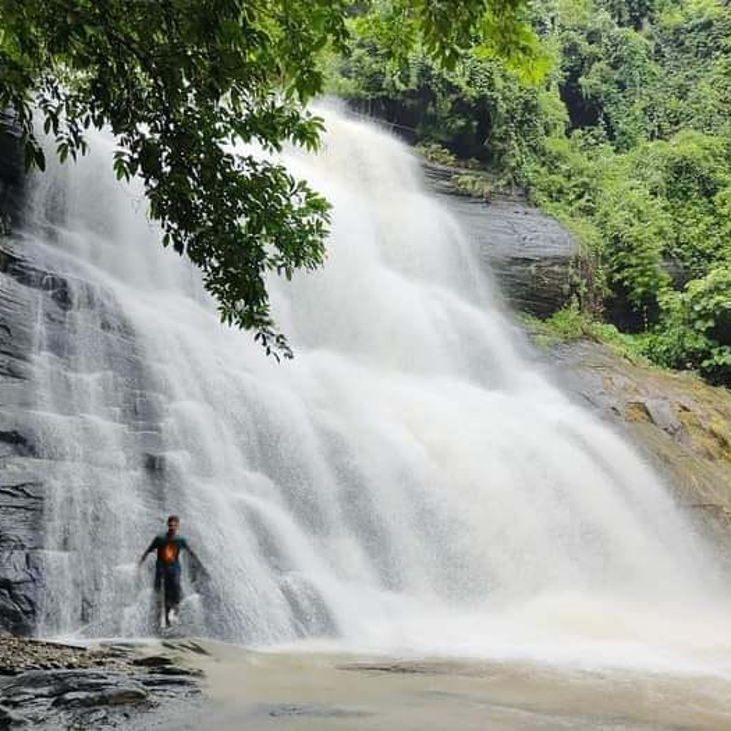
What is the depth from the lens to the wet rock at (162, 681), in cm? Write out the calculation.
Edges: (137, 679), (194, 680)
Real size across the view ≈ 36.1 cm
Size in the image = √((194 − 137)² + (680 − 679)²) = 57 px
Focal length ≈ 800 px
Distance = focal length × real size / size in the image = 800 × 36.1 / 57 = 506.7 cm
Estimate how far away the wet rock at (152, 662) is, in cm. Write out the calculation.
Edges: (131, 662), (172, 660)
Real size across the view ≈ 28.8 cm
Size in the image = √((172 − 131)² + (662 − 660)²) = 41 px
Distance = focal length × real size / size in the image = 800 × 28.8 / 41 = 562.0 cm
